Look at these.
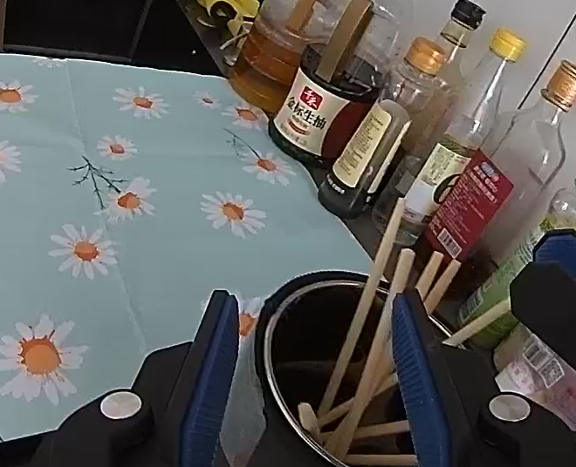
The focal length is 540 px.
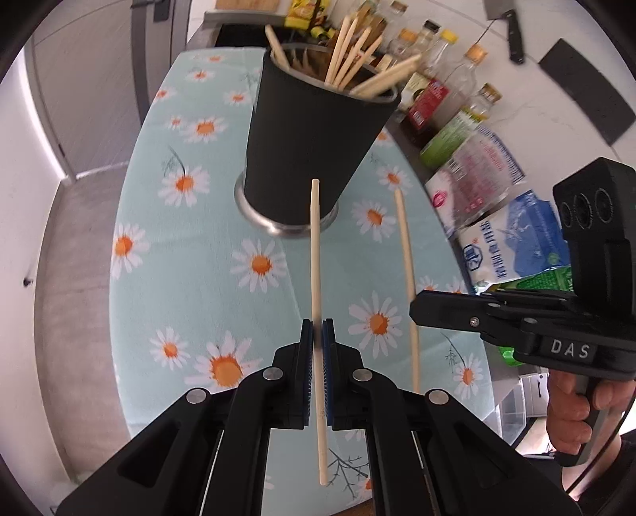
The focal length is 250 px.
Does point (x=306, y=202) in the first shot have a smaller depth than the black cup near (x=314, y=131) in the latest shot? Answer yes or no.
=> no
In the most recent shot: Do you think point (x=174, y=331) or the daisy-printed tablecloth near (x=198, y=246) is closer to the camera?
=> point (x=174, y=331)
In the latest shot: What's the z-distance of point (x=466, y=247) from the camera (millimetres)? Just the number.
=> 318
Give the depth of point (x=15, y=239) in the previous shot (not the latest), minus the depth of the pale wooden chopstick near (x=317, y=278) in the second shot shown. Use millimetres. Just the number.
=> 234
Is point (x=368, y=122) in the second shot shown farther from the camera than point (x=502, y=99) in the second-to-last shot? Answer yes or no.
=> no
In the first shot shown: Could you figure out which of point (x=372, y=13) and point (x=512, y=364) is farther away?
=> point (x=372, y=13)
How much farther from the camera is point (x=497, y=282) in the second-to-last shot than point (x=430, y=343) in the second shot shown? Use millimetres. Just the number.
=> 208
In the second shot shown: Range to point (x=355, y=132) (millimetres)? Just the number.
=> 146
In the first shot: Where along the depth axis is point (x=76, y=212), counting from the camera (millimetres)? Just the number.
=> 416
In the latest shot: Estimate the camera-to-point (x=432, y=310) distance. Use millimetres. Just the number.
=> 128
